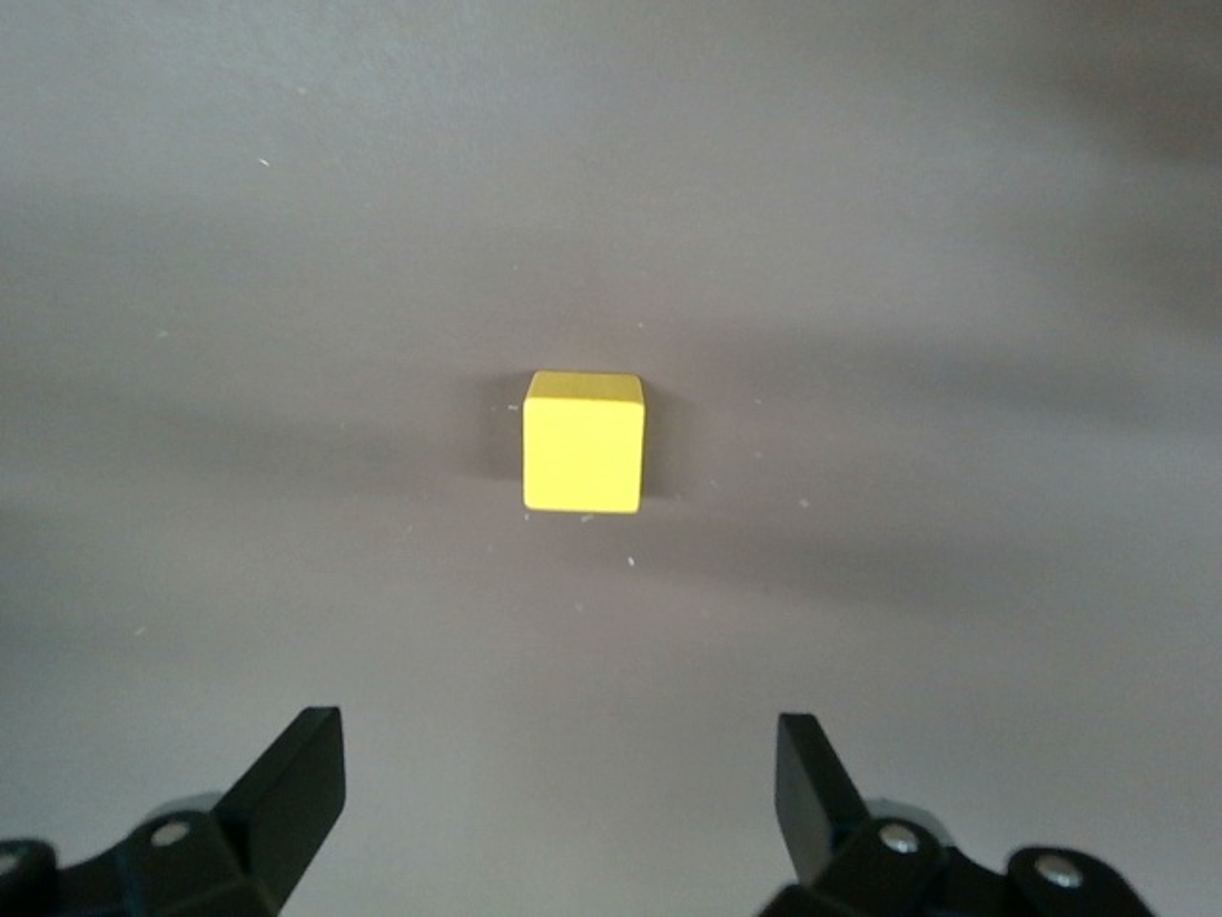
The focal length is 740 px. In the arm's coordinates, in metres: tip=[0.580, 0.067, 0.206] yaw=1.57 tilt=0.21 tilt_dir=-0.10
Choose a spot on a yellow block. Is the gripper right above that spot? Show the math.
Yellow block: at (583, 419)
Going straight down, the gripper lands at: (593, 477)
Offset right in the picture ≈ -0.004 m
Offset up in the picture ≈ 0.026 m
Picture right, in the arm's axes = (cos(yaw), sin(yaw)) = (cos(1.57), sin(1.57)) = (0.001, 1.000)
Picture up, in the arm's axes = (-sin(yaw), cos(yaw)) = (-1.000, 0.001)
Move = offset right * picture right + offset up * picture up = -0.004 * (0.001, 1.000) + 0.026 * (-1.000, 0.001) = (-0.026, -0.004) m
Goal = tip + move = (0.580, 0.067) + (-0.026, -0.004) = (0.554, 0.063) m
Distance to move = sqrt((-0.026)^2 + (-0.004)^2) = 0.026 m
Lined up (within 0.02 m)? 0.026 >= 0.02, so no
